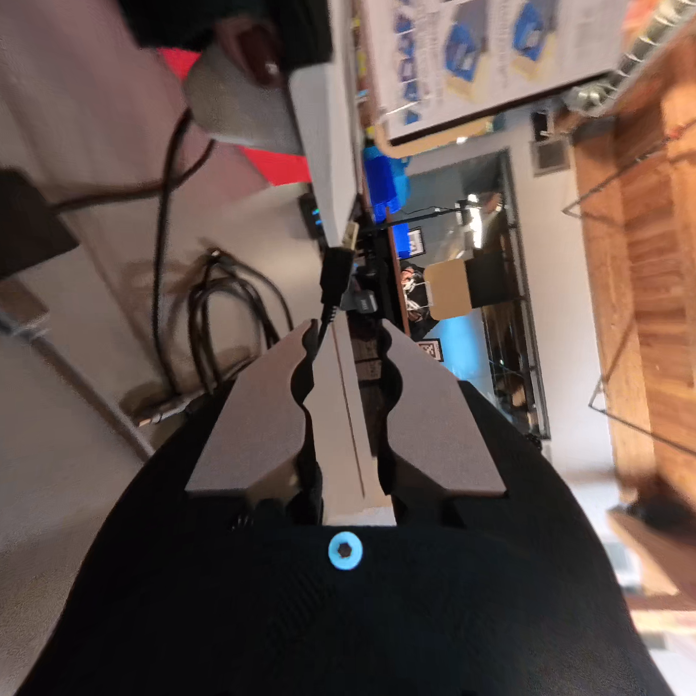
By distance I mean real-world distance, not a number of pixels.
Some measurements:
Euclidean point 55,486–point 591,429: 4.8 m.
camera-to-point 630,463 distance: 3.5 m.
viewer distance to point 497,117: 3.5 m.
